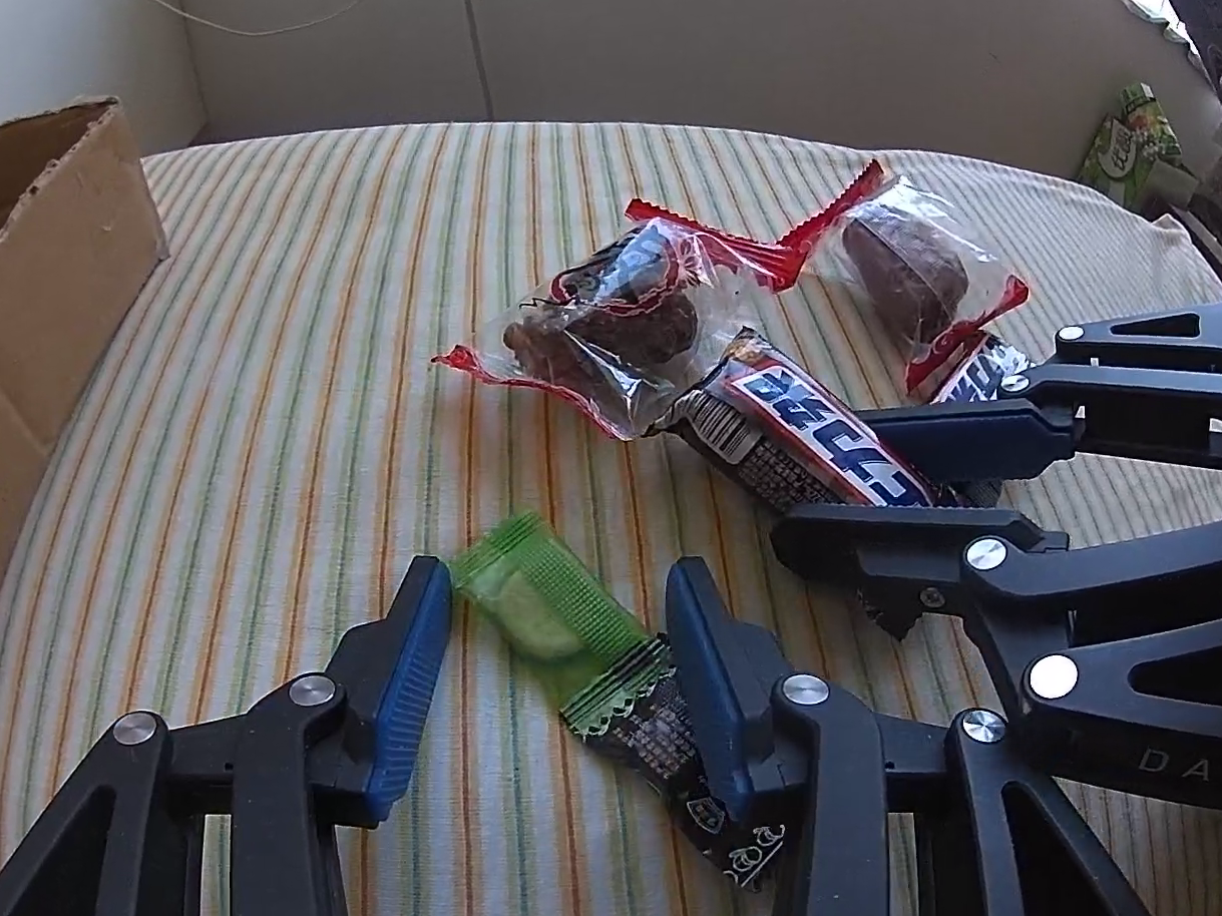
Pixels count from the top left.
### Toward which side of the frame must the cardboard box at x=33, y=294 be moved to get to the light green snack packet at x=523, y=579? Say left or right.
right

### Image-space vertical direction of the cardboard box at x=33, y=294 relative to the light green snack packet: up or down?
up

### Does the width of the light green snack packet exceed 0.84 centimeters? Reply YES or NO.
YES

